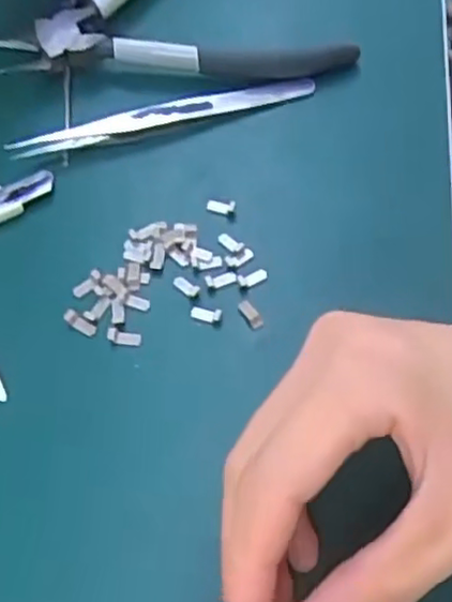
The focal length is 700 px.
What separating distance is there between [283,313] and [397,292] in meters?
0.05

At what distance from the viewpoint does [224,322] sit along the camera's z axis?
26.6 cm

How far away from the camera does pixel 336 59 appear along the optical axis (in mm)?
316

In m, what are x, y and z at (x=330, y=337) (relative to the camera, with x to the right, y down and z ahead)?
(0.029, 0.010, 0.192)

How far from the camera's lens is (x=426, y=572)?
175mm

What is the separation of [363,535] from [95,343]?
12.1 cm

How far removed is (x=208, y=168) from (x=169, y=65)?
0.06m

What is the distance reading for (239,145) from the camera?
301 mm

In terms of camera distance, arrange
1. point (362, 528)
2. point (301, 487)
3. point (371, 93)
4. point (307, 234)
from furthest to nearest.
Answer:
point (371, 93)
point (307, 234)
point (362, 528)
point (301, 487)

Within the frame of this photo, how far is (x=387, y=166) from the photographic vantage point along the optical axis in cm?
29.6

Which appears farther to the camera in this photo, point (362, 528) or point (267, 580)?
point (362, 528)

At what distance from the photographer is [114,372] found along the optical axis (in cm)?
26.2

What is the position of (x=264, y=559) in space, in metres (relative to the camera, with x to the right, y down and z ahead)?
(0.009, 0.065, 0.171)

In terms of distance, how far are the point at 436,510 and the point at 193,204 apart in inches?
6.40

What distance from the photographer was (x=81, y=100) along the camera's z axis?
0.33 m

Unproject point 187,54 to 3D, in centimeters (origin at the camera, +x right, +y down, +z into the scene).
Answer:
(-1.6, -10.5, 31.4)

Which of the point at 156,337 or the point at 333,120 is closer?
the point at 156,337

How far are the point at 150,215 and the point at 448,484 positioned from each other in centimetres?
16.4

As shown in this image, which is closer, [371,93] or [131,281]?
[131,281]

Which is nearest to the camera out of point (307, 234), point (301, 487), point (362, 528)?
point (301, 487)

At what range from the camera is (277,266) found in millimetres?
278

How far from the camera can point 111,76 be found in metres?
0.33
